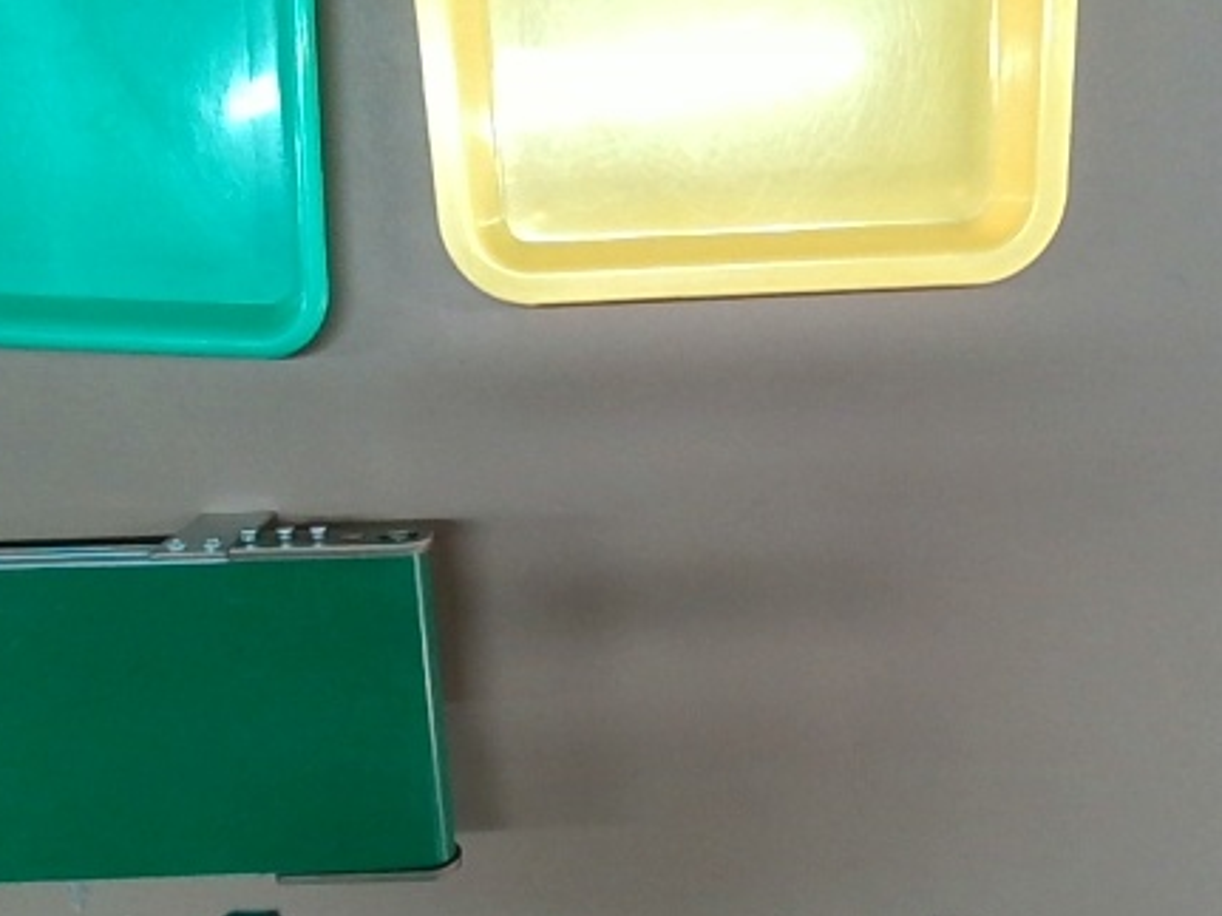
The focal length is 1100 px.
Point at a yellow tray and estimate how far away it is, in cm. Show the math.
Position in the image: (718, 75)
Edge pixels: (426, 82), (1070, 82)
Size in the image = 1070 - 426 = 644 px
Real size ≈ 26.4 cm
Depth = focal length · real size / size in the image = 1100 · 26.4 / 644 = 45.1 cm
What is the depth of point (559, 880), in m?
0.58
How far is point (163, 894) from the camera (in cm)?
57.8
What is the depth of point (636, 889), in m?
0.59
